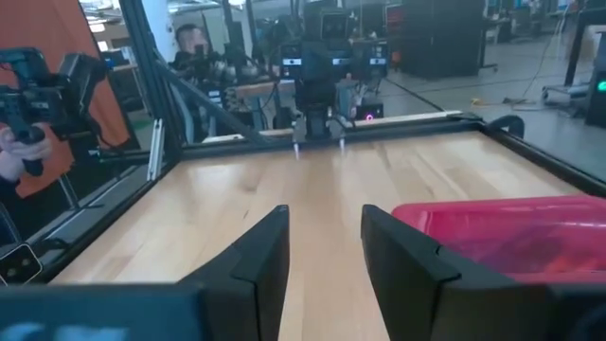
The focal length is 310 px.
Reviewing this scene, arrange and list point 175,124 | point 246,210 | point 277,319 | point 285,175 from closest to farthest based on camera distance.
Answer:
point 277,319
point 246,210
point 285,175
point 175,124

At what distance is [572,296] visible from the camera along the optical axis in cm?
3.3

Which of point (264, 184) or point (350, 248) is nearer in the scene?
point (350, 248)

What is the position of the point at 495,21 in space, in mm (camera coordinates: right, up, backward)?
(2976, 2272, -4609)

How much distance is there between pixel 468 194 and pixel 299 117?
1.309 feet

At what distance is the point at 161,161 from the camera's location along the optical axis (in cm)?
68.8

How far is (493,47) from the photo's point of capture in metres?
4.728

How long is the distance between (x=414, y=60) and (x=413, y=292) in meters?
5.306

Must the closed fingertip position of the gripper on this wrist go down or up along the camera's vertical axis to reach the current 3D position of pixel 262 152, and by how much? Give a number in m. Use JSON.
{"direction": "up", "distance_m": 0.059}

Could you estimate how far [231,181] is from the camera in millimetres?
597

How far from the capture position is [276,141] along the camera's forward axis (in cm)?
72.6

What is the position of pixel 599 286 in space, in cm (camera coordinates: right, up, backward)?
(3.4, -1.4, -3.5)

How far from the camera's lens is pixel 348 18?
0.509m

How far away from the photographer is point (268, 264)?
0.213ft

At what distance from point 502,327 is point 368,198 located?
0.434m

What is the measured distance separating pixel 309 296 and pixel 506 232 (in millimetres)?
226

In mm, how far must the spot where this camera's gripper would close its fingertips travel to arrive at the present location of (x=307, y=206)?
366

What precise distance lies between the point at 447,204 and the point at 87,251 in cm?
48.7

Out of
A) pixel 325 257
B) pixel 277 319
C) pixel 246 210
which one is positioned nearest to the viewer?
pixel 277 319

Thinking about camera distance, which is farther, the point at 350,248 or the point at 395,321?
the point at 350,248

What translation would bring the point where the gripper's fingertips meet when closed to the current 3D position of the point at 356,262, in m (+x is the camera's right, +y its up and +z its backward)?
(0.050, -0.087, -0.229)

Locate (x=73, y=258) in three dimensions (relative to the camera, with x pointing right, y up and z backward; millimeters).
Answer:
(-315, -123, -411)

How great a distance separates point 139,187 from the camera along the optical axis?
24.15 inches

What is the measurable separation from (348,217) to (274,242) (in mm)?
367

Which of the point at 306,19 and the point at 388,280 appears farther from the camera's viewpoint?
the point at 306,19

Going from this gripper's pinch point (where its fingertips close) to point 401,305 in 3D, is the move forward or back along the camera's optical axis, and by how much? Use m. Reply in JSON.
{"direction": "back", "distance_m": 0.032}

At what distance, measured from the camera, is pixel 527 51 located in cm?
453.6
